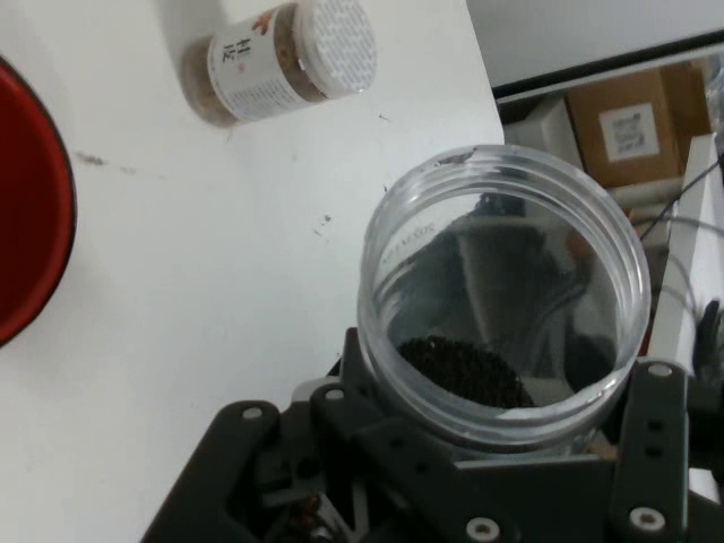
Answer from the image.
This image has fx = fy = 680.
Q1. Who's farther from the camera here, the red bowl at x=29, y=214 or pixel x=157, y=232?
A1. My answer is pixel x=157, y=232.

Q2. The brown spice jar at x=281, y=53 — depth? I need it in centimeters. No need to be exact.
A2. It's roughly 41 cm from the lens.

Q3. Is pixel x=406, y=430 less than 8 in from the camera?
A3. Yes.

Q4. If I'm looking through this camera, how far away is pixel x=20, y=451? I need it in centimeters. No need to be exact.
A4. Roughly 36 cm from the viewpoint.

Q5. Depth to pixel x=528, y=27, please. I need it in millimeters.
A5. I'd estimate 1148 mm.

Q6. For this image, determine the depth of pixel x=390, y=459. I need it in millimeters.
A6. Approximately 109 mm.

